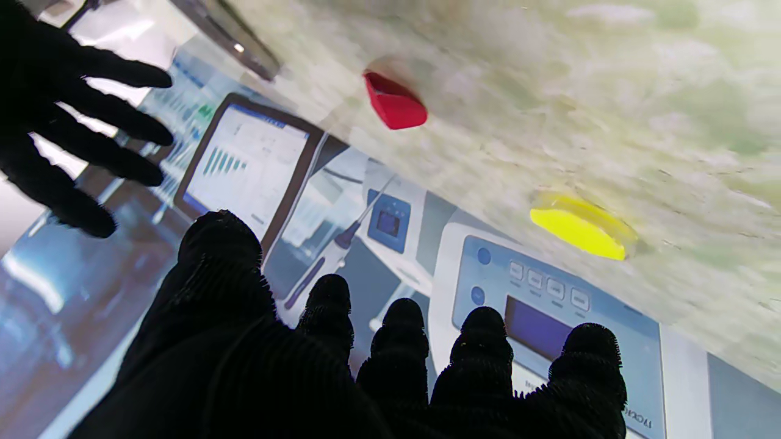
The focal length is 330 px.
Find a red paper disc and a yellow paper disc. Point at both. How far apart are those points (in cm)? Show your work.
Red paper disc: pixel (395, 104), depth ≈ 30.1 cm
Yellow paper disc: pixel (583, 230), depth ≈ 28.3 cm
Gap across the image ≈ 19.6 cm
Depth gap = 30.1 - 28.3 = 1.8 cm
Total distance = √(gap across the image² + depth gap²) = √(19.6² + 1.8²) = 19.7 cm
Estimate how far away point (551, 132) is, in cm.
21.3
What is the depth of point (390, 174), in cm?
69.7
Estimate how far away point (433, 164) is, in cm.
44.0
